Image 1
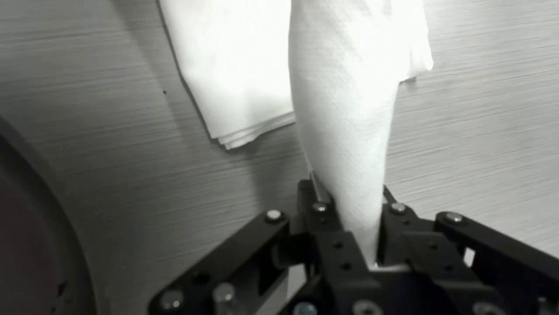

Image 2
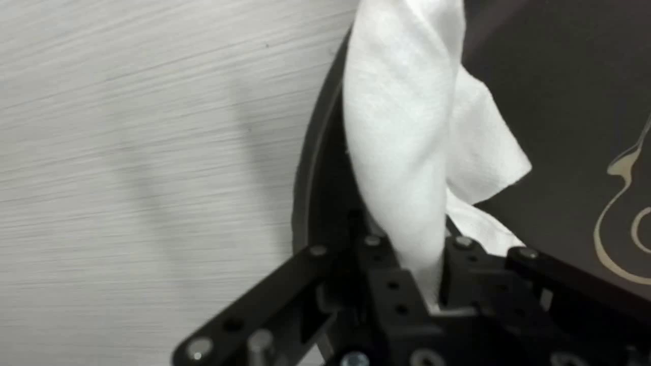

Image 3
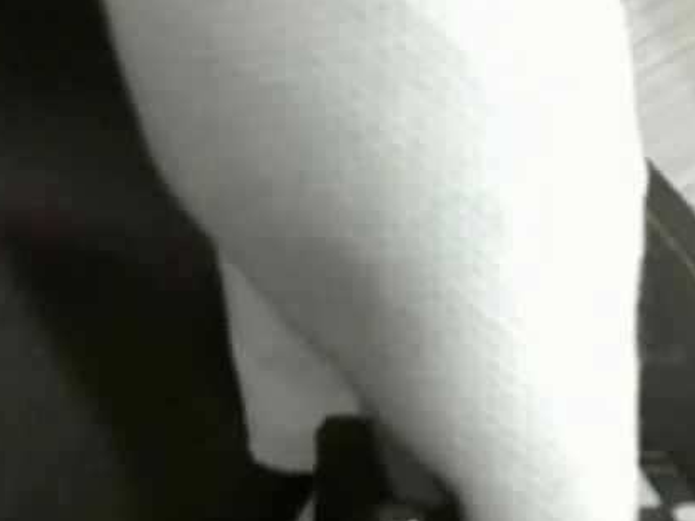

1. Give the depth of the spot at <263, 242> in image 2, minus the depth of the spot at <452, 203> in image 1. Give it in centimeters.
-5 centimetres
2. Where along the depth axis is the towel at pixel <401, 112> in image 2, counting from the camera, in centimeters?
12 centimetres
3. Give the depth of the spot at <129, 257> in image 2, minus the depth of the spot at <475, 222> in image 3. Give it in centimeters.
16 centimetres
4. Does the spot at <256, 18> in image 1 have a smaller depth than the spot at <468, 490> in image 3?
no
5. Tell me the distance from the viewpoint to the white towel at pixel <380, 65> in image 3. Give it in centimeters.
12 centimetres
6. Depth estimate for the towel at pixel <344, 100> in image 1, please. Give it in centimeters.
12 centimetres
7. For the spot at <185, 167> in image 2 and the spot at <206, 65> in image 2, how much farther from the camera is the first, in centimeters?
3 centimetres
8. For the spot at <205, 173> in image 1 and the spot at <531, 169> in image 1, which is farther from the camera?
the spot at <531, 169> in image 1
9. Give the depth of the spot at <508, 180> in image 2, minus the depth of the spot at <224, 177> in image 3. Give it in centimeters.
4 centimetres
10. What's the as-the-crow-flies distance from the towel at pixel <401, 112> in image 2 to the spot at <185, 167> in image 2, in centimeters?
16 centimetres
